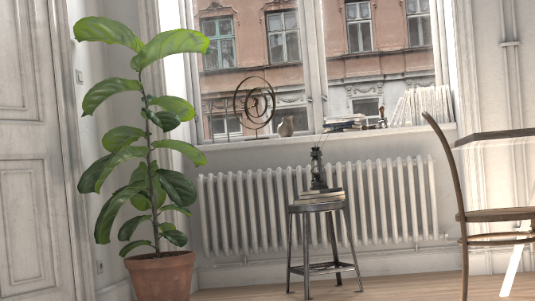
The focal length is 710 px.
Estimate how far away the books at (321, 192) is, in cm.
411.9
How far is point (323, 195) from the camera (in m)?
4.104
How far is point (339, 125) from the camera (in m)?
4.628
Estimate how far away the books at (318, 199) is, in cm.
411.8
